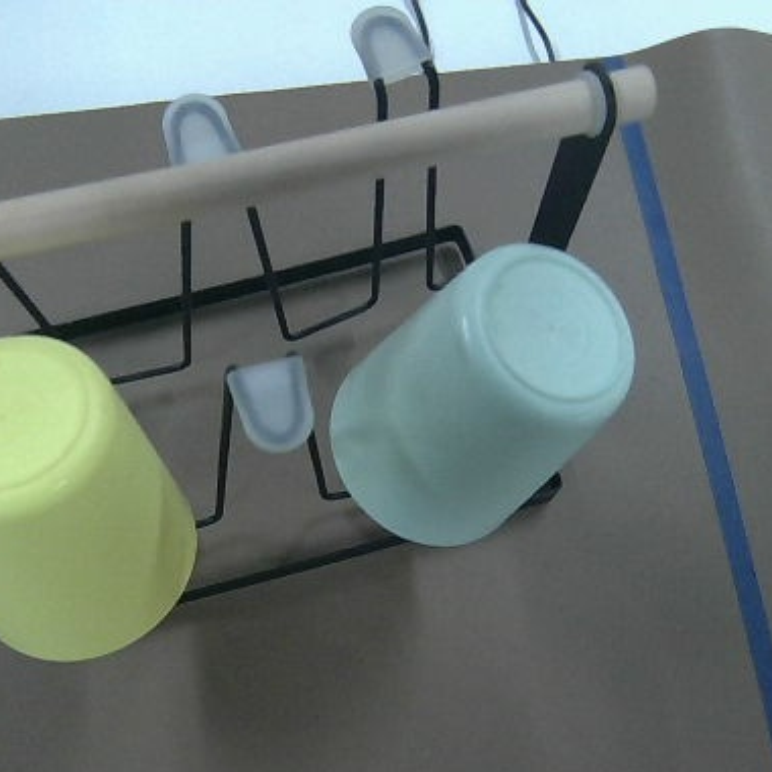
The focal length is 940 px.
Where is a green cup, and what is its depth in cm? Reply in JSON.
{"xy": [486, 397], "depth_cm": 23.7}
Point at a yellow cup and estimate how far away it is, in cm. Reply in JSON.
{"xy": [53, 498], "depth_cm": 23.1}
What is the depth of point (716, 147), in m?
0.458
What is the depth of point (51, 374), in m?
0.238
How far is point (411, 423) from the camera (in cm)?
26.1
